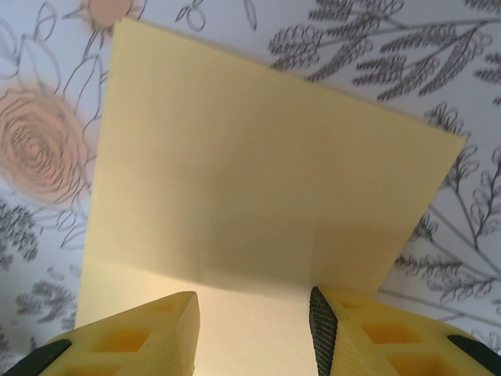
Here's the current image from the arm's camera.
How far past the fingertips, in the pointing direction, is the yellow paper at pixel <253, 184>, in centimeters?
Roughly 1.2cm ahead of the tips.
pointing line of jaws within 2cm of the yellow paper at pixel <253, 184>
no
